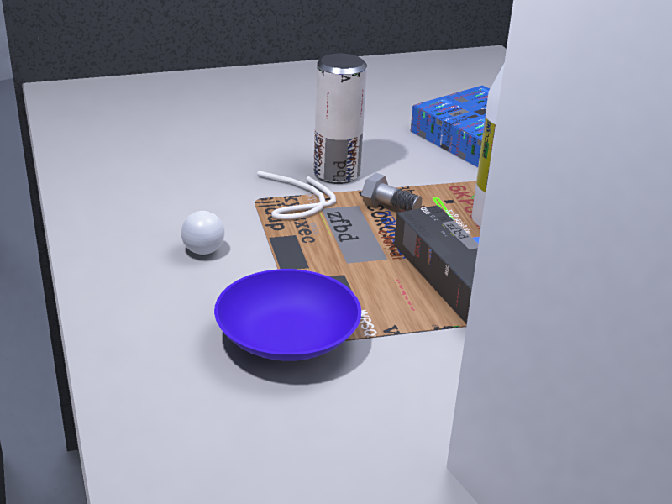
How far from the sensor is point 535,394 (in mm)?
568

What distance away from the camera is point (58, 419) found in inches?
65.37

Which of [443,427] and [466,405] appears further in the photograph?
[443,427]

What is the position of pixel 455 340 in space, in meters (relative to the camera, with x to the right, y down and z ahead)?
(0.103, 0.076, 0.814)

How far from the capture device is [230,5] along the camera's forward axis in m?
1.288

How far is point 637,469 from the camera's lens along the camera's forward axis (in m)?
0.502

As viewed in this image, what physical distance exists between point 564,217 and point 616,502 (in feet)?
0.529

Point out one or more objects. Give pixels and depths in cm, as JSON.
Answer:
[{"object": "bowl", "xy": [287, 313], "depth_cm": 82.8}, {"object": "can", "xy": [339, 118], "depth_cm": 100.2}]

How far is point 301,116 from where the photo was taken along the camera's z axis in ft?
3.935

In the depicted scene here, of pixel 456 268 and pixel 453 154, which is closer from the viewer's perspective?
pixel 456 268

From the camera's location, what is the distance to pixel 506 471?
0.616m

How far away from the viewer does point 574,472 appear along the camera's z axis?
0.551 metres

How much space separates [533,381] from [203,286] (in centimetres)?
38.8

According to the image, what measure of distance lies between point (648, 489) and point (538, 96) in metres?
0.215

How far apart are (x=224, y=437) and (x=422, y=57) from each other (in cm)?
84.1

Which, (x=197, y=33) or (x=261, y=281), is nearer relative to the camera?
(x=261, y=281)

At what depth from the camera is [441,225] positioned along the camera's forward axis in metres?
0.902

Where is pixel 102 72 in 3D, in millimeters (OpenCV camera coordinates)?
(-315, -242, 1278)
